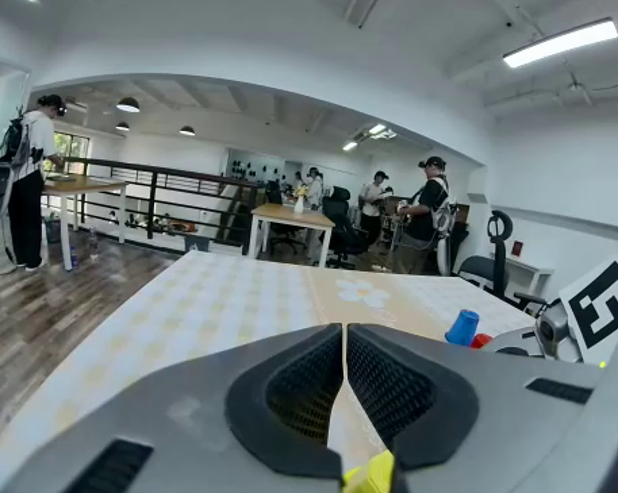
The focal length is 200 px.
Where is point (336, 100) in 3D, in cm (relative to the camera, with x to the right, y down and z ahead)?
(26.9, -168.0, 199.1)

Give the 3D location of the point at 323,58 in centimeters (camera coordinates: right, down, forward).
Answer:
(9.9, -217.8, 181.1)

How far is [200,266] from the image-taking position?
58.1 cm

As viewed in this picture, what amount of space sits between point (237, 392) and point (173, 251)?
250.1cm

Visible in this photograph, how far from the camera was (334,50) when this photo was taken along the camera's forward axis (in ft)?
5.84

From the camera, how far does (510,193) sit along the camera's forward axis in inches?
80.56

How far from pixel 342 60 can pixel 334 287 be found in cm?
264.2

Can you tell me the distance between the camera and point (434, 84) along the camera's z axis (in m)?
1.97

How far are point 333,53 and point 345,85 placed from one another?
17.75 inches

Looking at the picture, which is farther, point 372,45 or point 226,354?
point 372,45

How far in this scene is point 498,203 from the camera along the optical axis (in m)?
2.25

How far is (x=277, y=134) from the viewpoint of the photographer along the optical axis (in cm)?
427.9

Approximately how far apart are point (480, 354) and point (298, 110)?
4.96 metres

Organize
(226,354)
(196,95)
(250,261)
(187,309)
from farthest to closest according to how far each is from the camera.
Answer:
(196,95)
(250,261)
(187,309)
(226,354)

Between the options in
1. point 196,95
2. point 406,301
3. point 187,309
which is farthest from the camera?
point 196,95

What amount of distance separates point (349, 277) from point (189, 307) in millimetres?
495

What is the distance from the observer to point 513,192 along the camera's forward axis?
200.6 cm

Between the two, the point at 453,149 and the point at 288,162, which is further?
the point at 288,162

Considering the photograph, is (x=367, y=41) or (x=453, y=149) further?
(x=453, y=149)

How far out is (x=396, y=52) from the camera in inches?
71.00

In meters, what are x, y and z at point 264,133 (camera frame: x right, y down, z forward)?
(-1.082, -2.565, 4.256)

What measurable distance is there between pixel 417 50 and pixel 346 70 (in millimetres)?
1138

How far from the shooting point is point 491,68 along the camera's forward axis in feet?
4.30
